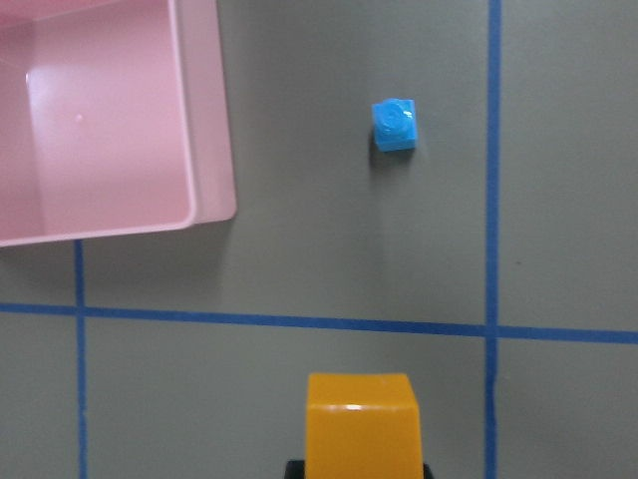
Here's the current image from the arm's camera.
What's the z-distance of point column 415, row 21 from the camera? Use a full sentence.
Point column 415, row 21 lies at roughly 39.1 cm from the camera.
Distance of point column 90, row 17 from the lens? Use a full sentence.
The camera depth at point column 90, row 17 is 45.4 cm.
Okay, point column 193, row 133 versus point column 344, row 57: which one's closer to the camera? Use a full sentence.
Comparing how far point column 193, row 133 and point column 344, row 57 are from the camera, the nearer is point column 193, row 133.
